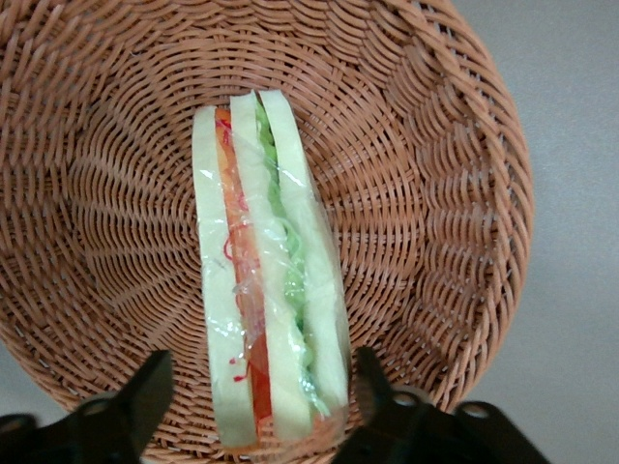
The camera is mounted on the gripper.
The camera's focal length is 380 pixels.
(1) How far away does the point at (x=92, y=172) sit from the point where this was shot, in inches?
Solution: 8.9 inches
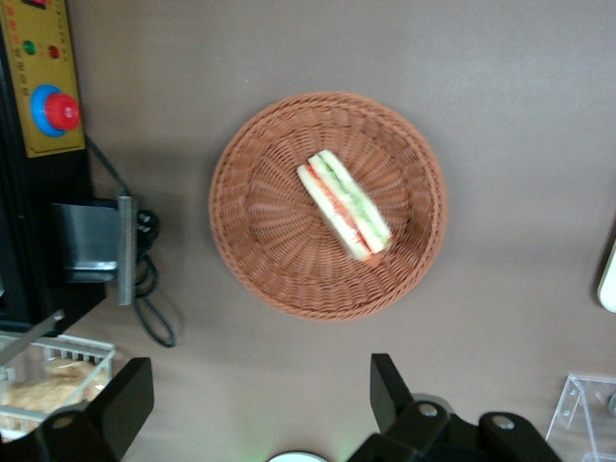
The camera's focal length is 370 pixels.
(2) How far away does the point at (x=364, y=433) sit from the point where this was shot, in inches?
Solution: 25.4 inches
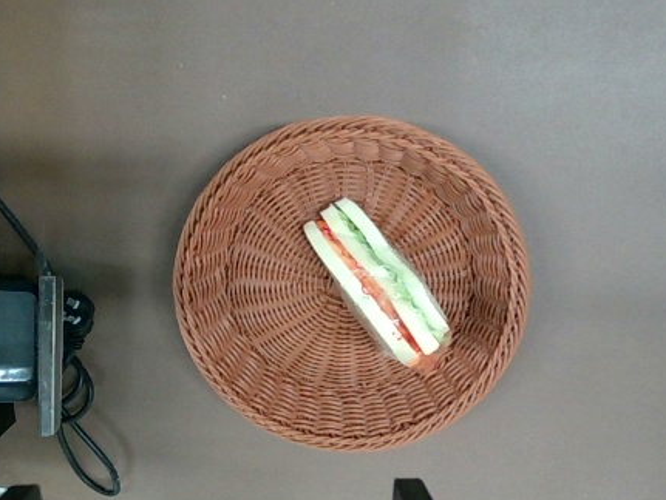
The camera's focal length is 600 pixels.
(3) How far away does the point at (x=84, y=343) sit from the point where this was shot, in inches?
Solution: 22.7 inches
